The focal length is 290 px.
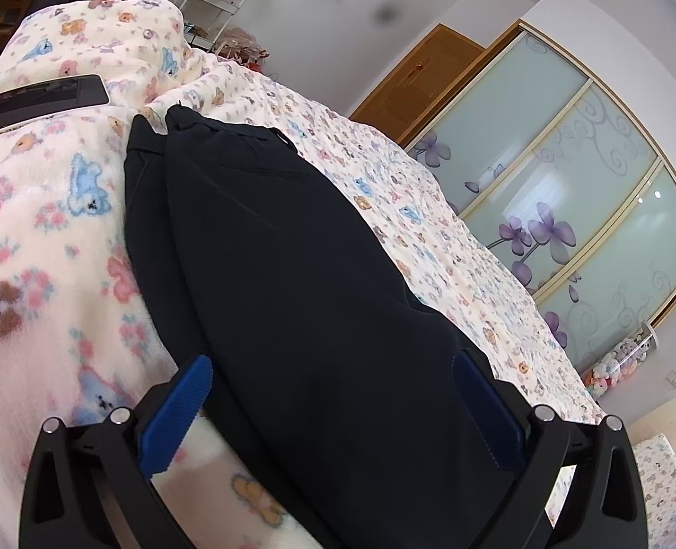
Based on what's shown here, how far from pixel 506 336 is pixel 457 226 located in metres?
0.569

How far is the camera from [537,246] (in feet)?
5.713

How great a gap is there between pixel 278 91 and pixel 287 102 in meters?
0.033

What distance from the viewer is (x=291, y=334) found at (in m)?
0.149

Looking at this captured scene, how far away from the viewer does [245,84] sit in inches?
15.36

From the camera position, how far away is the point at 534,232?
5.717 feet

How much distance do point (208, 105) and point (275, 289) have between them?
0.955 ft

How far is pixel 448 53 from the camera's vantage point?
2.253 m

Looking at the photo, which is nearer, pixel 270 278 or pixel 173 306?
pixel 173 306

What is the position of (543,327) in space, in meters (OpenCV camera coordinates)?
(0.826, 0.215, 0.937)

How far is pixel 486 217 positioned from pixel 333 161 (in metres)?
1.847

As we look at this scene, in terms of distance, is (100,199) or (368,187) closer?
(100,199)

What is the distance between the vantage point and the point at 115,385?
78 mm

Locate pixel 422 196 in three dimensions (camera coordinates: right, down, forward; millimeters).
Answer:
(248, -226, 803)

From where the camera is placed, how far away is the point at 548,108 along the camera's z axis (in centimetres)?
149.9

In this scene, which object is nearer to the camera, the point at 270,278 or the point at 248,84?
the point at 270,278

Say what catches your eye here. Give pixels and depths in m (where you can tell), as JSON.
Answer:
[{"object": "pants", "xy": [316, 295], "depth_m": 0.173}, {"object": "bed", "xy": [28, 248]}]

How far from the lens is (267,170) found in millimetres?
236
